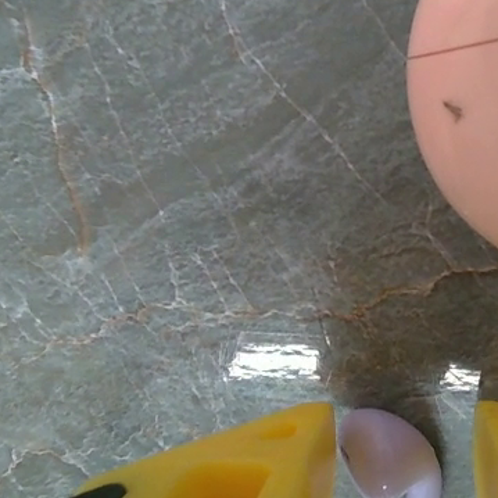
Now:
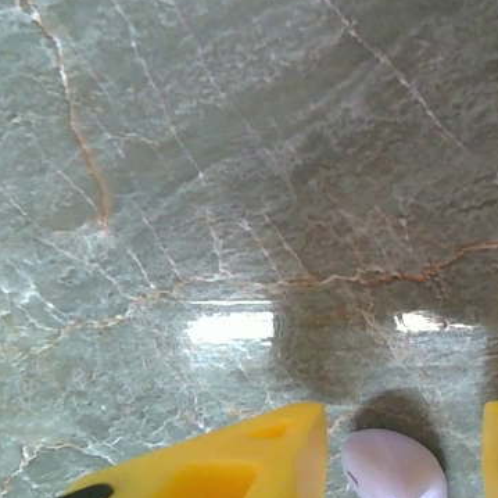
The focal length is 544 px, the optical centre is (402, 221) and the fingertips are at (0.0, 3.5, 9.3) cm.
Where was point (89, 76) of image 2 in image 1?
[73, 125]
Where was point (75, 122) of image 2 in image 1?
[62, 163]
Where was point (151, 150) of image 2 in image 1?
[121, 189]
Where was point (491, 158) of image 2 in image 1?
[407, 209]
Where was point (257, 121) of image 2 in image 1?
[206, 168]
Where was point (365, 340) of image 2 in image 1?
[301, 373]
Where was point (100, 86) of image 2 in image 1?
[82, 134]
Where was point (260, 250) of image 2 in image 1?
[209, 282]
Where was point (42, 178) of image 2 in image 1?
[35, 209]
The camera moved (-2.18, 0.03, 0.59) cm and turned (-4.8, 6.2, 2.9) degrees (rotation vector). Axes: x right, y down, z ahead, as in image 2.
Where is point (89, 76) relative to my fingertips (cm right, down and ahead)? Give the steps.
Match in image 1: (73, 125)
Lens distortion: small
Without the rotation = (73, 125) rotated by (4.8, -6.2, -2.9) degrees = (-27, 88)
Disparity in x = -27 − 89 = -116 px
Pixels from centre = -27 − 402 = -429 px
Depth = (focal length × move right − pixels from centre × move ahead) ÷ disparity = (544 × (-2.18) − (-429) × 0.59) ÷ (-116) = (-1185.92 − (-253.11)) ÷ (-116) = -932.81 ÷ (-116) = 8.0 cm
Right of the camera = (x − centre x) × depth ÷ focal length = (89 − 402) × 8.0 ÷ 544 = -4.6 cm
Down from the camera = (y − centre y) × depth ÷ focal length = (76 − 221) × 8.0 ÷ 544 = -2.1 cm
From the fingertips = (right, down, depth) − fingertips = (-4.6, -2.1, 8.0) − (0.0, 3.5, 9.3) = (-4.6, -5.6, -1.3) cm
Is that point where the fingertips would close? no
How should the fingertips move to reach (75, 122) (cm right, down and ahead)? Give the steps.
Match in image 1: (62, 163)
Lens distortion: small
Without the rotation = (62, 163) rotated by (4.8, -6.2, -2.9) degrees = (-35, 130)
Disparity in x = -35 − 75 = -110 px
Pixels from centre = -35 − 402 = -437 px
Depth = (focal length × move right − pixels from centre × move ahead) ÷ disparity = (544 × (-2.18) − (-437) × 0.59) ÷ (-110) = (-1185.92 − (-257.83)) ÷ (-110) = -928.09 ÷ (-110) = 8.4 cm
Right of the camera = (x − centre x) × depth ÷ focal length = (75 − 402) × 8.4 ÷ 544 = -5.0 cm
Down from the camera = (y − centre y) × depth ÷ focal length = (122 − 221) × 8.4 ÷ 544 = -1.5 cm
From the fingertips = (right, down, depth) − fingertips = (-5.0, -1.5, 8.4) − (0.0, 3.5, 9.3) = (-5.0, -5.0, -0.9) cm
Is that point where the fingertips would close? no
